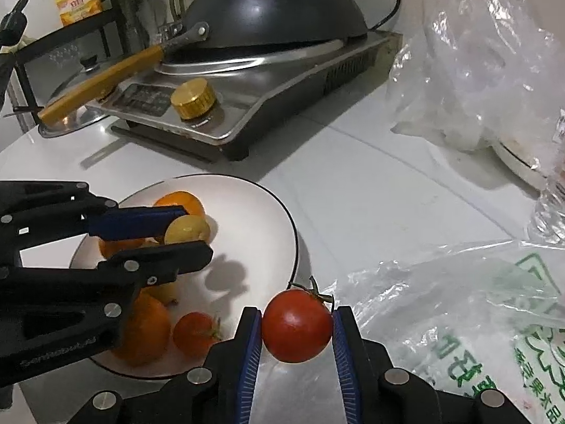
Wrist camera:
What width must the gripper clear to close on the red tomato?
2.8 centimeters

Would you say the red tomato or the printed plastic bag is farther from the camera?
the printed plastic bag

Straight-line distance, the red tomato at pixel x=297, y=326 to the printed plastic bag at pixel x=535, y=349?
17.8 centimeters

